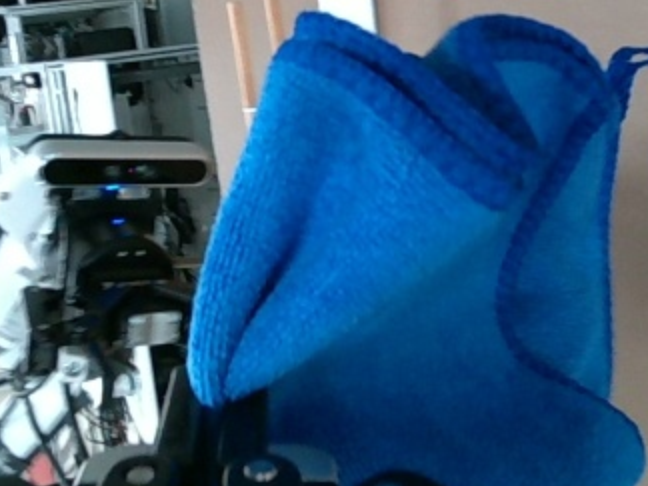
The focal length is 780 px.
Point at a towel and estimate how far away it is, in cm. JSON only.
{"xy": [407, 277], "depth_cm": 14.0}
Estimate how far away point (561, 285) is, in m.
0.150
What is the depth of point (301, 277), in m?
0.142
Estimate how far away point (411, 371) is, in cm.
14.7
